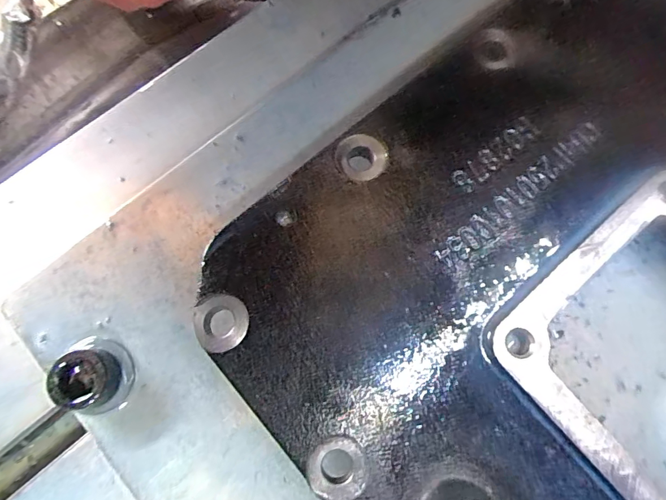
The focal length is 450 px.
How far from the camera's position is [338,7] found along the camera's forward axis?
0.28 m

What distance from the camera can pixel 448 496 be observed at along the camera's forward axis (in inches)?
6.13

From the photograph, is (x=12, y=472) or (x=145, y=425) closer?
(x=145, y=425)

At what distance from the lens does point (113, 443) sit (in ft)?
0.63

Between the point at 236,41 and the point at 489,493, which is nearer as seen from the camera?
the point at 489,493

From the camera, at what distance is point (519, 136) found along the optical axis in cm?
19.0

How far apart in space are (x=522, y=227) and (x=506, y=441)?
8.1 centimetres

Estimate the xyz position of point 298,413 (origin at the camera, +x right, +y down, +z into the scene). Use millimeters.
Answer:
(-13, 59, 163)

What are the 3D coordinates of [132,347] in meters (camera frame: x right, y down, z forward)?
(-0.090, 0.044, 0.201)

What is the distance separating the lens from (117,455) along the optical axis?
191mm

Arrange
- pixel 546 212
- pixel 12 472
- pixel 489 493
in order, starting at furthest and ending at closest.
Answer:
pixel 12 472 > pixel 546 212 > pixel 489 493

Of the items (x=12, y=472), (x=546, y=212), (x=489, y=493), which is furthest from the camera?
(x=12, y=472)

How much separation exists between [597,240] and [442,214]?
61mm

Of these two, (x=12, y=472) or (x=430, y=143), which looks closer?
(x=430, y=143)

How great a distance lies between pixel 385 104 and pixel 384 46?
70 millimetres

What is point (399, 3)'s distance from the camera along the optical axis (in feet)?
0.82

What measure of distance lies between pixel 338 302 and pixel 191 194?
0.10 metres

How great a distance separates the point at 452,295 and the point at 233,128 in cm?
13.8

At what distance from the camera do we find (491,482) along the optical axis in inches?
6.19

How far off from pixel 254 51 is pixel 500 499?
0.858 feet

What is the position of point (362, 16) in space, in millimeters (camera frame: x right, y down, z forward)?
(19, -147, 282)

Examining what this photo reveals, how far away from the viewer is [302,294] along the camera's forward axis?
0.566 feet

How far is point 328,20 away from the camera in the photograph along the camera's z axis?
282mm
